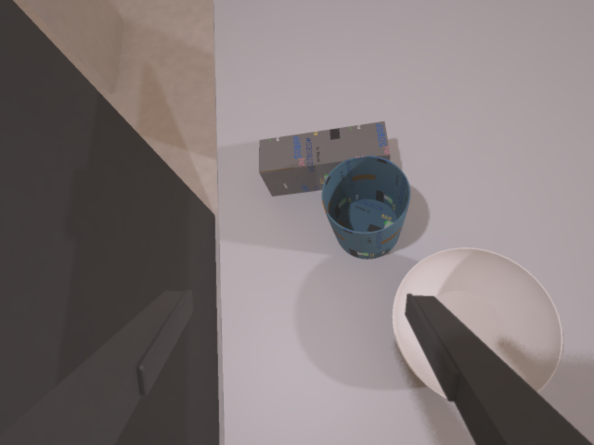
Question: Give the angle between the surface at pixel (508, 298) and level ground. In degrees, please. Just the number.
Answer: 45

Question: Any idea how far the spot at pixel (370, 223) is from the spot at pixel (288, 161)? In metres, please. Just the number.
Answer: 0.124

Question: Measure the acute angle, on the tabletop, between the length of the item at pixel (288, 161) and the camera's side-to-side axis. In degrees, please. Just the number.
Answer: 2

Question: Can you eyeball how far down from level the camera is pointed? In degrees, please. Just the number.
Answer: 64

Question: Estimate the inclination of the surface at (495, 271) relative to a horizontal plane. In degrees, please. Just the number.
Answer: 57

